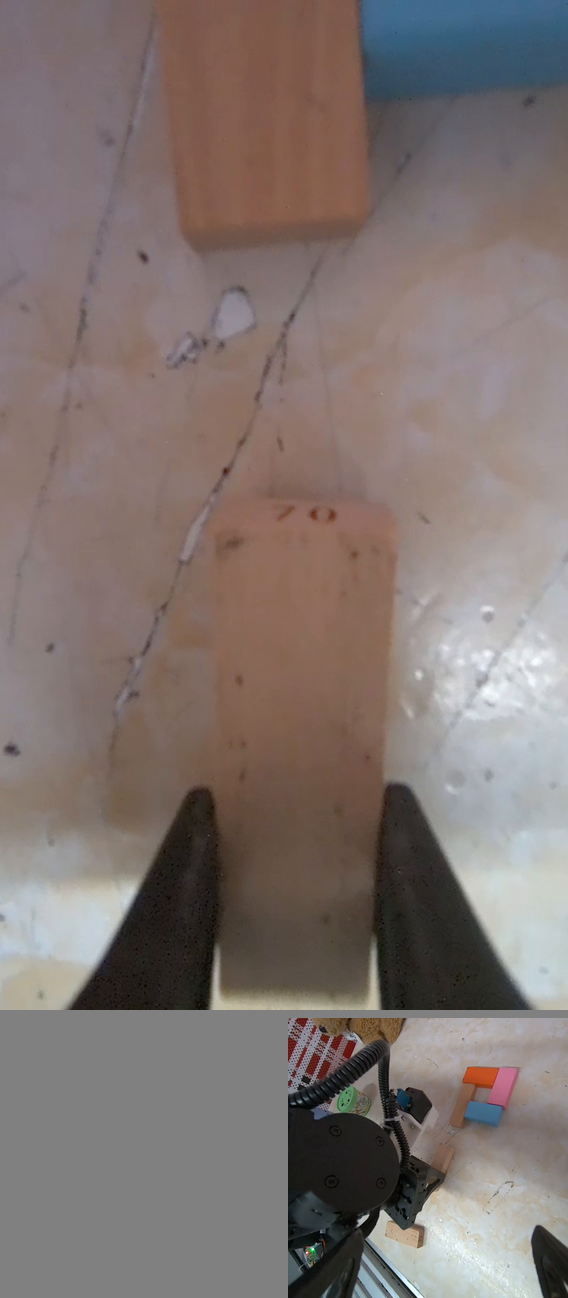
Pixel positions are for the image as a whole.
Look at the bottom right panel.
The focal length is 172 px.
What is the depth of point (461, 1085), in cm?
33.0
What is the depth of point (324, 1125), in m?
0.093
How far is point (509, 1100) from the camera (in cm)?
27.3
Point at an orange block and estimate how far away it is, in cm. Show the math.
Location: (481, 1077)
Edges: (480, 1087), (481, 1067)
Size in the image = sqrt((481 - 480)^2 + (1087 - 1067)^2) = 20 px
Actual size: about 3.3 cm
Distance from the camera = focal length * actual size / size in the image = 172 * 3.3 / 20 = 28.4 cm
